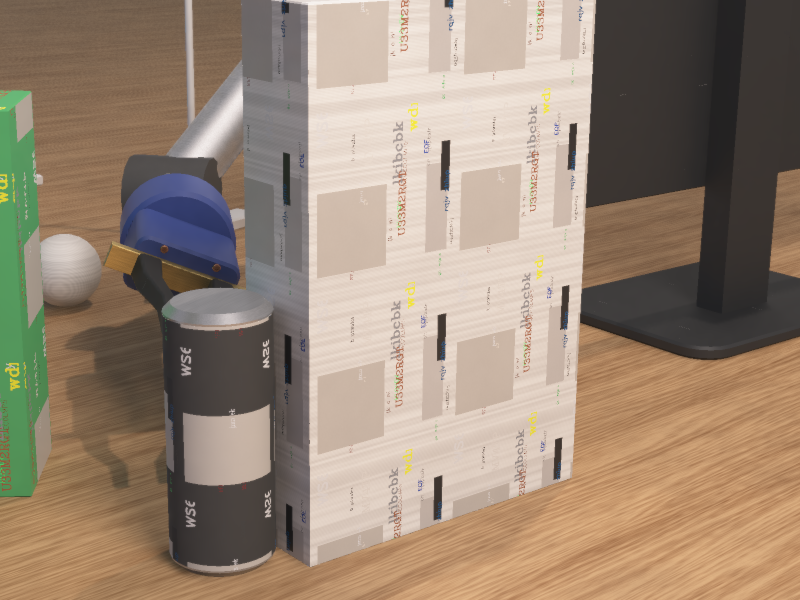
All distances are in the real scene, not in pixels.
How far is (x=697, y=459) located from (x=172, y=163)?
1.386 ft

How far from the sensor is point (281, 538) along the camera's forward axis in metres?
0.745

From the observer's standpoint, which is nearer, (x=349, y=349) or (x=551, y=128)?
(x=349, y=349)

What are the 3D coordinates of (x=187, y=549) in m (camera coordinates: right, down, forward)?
(-0.103, 0.121, 0.715)

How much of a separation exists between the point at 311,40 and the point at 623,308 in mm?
538

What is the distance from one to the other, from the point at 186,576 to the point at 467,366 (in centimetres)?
17.8

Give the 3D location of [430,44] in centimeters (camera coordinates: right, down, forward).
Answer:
(1.5, -12.2, 70.1)

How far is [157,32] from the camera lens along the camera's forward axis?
306.8cm

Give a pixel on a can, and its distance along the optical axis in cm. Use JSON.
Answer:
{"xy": [220, 430], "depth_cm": 69.3}

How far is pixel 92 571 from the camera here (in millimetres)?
722

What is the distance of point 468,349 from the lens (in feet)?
2.506

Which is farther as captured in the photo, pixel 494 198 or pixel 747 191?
pixel 747 191

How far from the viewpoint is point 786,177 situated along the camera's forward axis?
1687mm

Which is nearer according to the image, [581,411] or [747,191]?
[581,411]

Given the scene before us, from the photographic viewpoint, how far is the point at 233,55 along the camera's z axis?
106.73 inches

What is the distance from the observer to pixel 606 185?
1049 millimetres

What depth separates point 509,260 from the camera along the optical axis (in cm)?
76.8

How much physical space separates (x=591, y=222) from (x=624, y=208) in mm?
78
